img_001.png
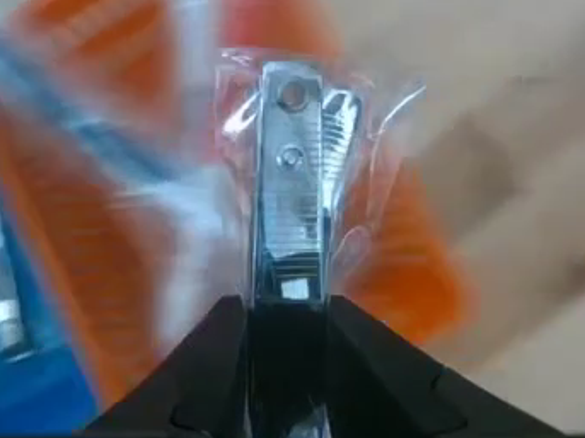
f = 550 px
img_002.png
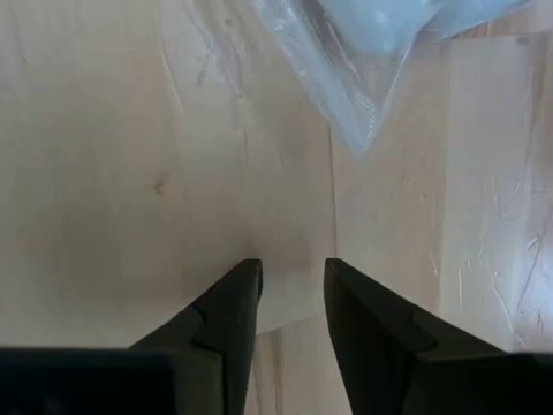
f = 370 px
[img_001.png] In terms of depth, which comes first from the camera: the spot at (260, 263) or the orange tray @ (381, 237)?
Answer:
the spot at (260, 263)
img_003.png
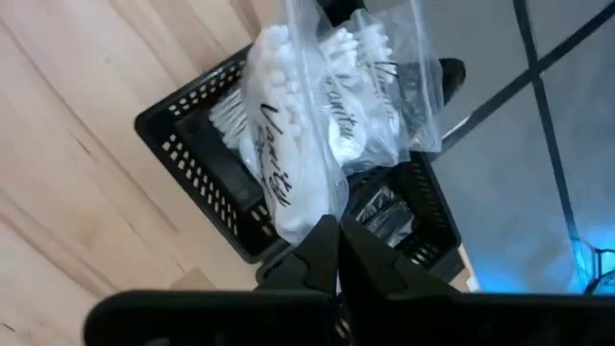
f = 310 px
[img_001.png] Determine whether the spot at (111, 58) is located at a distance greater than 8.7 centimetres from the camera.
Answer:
yes
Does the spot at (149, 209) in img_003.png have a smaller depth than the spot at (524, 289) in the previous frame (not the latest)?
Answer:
no
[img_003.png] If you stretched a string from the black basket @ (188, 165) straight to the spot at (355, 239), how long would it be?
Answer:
14.0 centimetres
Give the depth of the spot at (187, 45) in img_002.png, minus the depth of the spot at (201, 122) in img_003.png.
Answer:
-14.2 centimetres
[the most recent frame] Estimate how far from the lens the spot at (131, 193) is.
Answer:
21.4 centimetres
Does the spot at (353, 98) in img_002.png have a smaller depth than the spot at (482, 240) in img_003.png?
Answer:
yes
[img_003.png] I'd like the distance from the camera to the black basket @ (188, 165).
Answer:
19.2 centimetres
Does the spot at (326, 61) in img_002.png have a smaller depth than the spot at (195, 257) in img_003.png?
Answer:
yes
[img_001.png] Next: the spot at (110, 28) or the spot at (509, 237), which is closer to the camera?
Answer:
the spot at (110, 28)
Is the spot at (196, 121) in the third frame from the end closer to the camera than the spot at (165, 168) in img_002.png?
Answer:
no
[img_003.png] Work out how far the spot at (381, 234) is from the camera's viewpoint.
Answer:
27.7 centimetres
